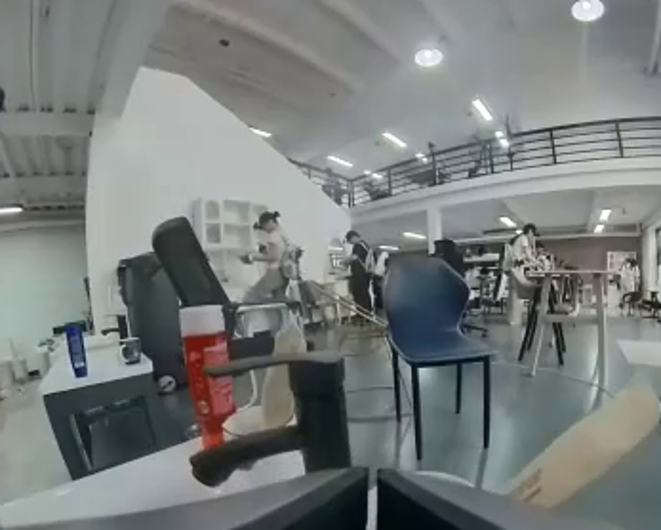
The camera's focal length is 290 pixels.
From the camera's point of view, which is nearer: the spot at (117,248) or the spot at (170,309)? Answer: The spot at (170,309).
closer one? the spot at (223,157) / the spot at (349,197) Answer: The spot at (223,157).
Camera distance of the spot at (530,288) in cm? No need to be exact. Write numbers in words. Answer: One hundred ninety-four centimetres.
Which is further into the scene, the spot at (444,206) or the spot at (128,168)? Answer: The spot at (444,206).
For the log: distance between the spot at (128,168) and the spot at (444,206) in cm? No need to be exact. Write numbers in words. Answer: Five hundred seventy-four centimetres.
So how far is the spot at (530,288) from the spot at (349,197) in cm? No need to be exact. Write numbers in words. Answer: Six hundred forty-four centimetres.
